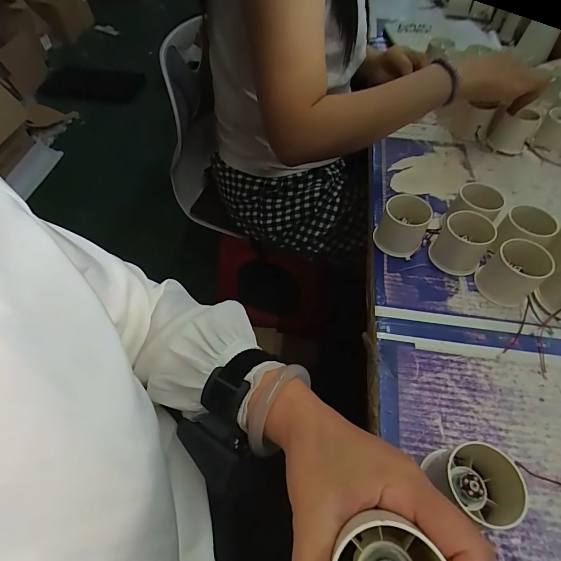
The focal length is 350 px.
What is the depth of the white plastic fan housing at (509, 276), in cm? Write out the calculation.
Edges: (540, 245), (486, 299)
Physical size ≈ 8.0 cm
Apparent size = √((540 - 486)² + (299 - 245)²) = 76 px
Distance from the camera = focal length · physical size / apparent size = 350 · 8.0 / 76 = 36.8 cm
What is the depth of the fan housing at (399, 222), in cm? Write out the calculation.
Edges: (414, 195), (389, 255)
Physical size ≈ 7.5 cm
Apparent size = √((414 - 389)² + (255 - 195)²) = 65 px
Distance from the camera = focal length · physical size / apparent size = 350 · 7.5 / 65 = 40.4 cm
